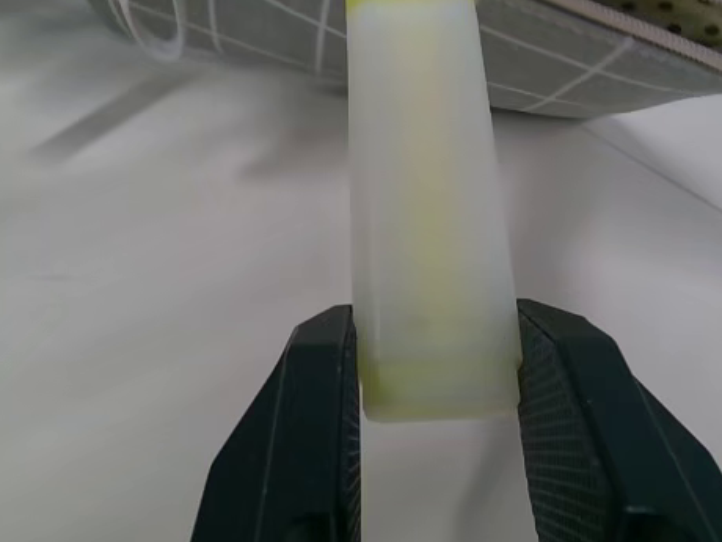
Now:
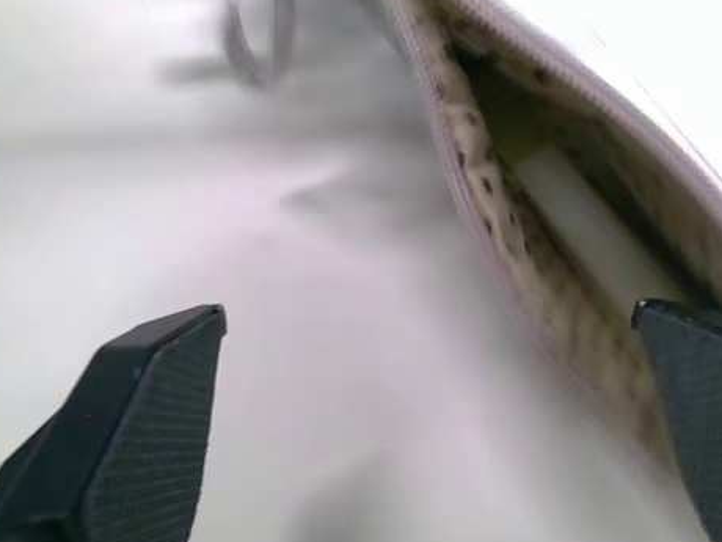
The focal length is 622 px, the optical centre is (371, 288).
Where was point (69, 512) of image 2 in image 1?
on the gripper
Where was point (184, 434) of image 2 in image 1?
on the gripper
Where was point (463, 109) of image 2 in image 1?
moved
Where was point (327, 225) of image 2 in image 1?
[120, 243]
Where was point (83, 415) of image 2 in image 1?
on the gripper
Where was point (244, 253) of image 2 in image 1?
[32, 296]
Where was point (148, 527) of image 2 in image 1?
on the gripper
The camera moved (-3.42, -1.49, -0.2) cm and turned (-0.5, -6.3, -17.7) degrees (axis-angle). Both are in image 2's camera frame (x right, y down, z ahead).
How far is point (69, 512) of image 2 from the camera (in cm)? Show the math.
In image 1: it moves with the camera, so can't triangulate
Depth ≈ 5.6 cm
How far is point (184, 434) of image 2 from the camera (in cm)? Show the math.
In image 1: it moves with the camera, so can't triangulate
Depth ≈ 8.2 cm
